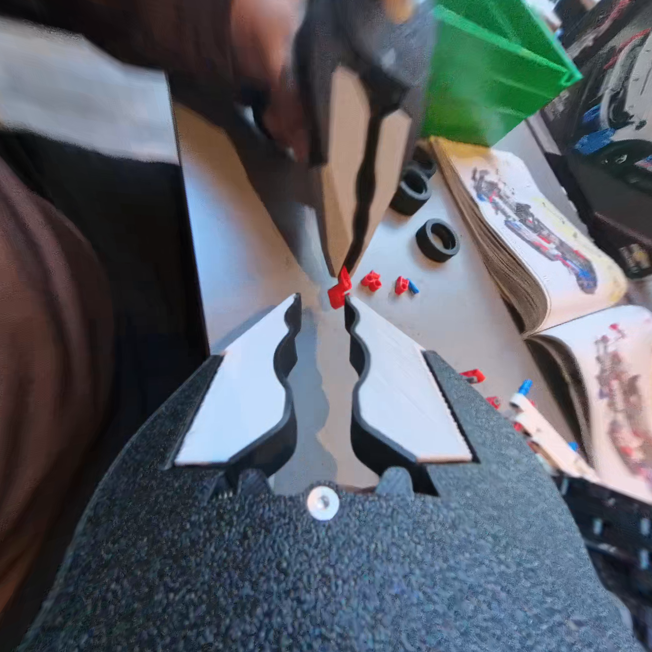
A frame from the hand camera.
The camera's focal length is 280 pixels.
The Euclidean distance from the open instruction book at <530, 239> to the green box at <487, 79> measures 0.168 meters.
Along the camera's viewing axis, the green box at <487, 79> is 0.279 meters out.
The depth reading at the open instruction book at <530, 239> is 0.307 meters.
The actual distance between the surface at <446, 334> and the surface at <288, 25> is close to 0.229 meters.
